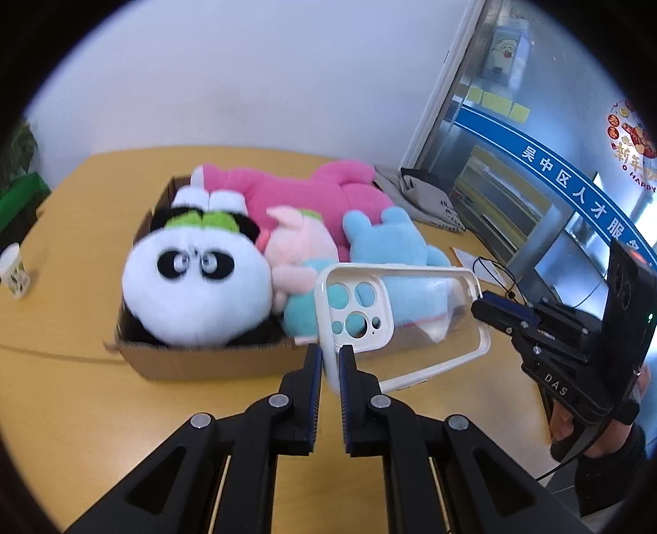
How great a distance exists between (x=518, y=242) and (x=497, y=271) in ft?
0.514

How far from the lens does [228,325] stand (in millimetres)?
206

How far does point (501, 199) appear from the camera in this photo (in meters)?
0.714

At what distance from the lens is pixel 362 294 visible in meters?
0.147

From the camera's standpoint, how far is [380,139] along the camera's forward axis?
2.923ft

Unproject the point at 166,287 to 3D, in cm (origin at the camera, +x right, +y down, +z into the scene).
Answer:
(-13.6, 0.3, 17.9)

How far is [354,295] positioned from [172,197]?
403 mm

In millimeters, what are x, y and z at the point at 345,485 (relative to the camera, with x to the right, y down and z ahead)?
(17, 212, 202)

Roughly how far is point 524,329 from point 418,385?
0.665 ft

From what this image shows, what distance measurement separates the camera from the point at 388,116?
0.815m

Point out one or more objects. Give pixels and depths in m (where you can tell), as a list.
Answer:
- cardboard box (197, 362): 0.192 m
- panda plush (193, 283): 0.188 m
- paper cup (14, 268)
- pale pink pig plush (300, 246): 0.269 m
- yellow-brown table (82, 411)
- clear phone case (415, 325)

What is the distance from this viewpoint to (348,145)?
0.882 metres

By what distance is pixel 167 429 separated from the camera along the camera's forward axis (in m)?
0.188

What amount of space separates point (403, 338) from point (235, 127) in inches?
34.44

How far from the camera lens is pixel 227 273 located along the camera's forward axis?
20.8 centimetres

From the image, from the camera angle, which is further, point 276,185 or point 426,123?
point 426,123

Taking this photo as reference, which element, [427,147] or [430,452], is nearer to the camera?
[430,452]

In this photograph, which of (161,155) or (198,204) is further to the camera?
(161,155)
